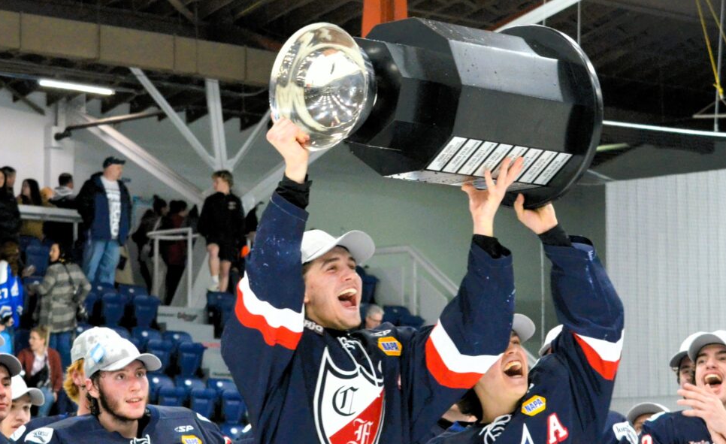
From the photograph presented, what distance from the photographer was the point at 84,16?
657 inches

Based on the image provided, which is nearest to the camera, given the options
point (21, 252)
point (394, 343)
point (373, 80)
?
point (373, 80)

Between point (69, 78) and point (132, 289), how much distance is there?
124 inches

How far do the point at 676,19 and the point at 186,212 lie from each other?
6.68 metres

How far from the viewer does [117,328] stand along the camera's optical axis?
14969 millimetres

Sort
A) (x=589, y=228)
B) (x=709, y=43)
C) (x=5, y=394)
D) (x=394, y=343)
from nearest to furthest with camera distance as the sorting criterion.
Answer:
(x=394, y=343) < (x=5, y=394) < (x=589, y=228) < (x=709, y=43)

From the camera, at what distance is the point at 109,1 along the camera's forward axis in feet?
55.2

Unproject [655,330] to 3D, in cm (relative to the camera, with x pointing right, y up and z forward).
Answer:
(270, -100, 1339)

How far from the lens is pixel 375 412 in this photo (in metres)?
3.62

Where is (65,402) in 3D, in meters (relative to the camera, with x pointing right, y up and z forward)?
(-2.57, -1.56, 12.58)

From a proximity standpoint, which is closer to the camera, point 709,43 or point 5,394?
point 5,394

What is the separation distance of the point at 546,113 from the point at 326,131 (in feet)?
1.76

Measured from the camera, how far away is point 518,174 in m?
3.49

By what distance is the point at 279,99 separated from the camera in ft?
10.9

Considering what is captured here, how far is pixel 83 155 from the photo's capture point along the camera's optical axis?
19707 millimetres

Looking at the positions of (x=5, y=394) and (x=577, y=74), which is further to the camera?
(x=5, y=394)

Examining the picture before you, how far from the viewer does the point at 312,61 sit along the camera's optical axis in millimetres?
3221

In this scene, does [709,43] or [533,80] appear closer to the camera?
[533,80]

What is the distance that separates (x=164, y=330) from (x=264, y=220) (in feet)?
43.6

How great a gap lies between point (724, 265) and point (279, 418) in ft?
32.8

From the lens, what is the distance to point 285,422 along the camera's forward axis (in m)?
3.55

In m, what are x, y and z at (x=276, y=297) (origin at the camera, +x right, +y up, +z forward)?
(-0.20, -0.18, 3.40)

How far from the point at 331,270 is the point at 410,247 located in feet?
47.0
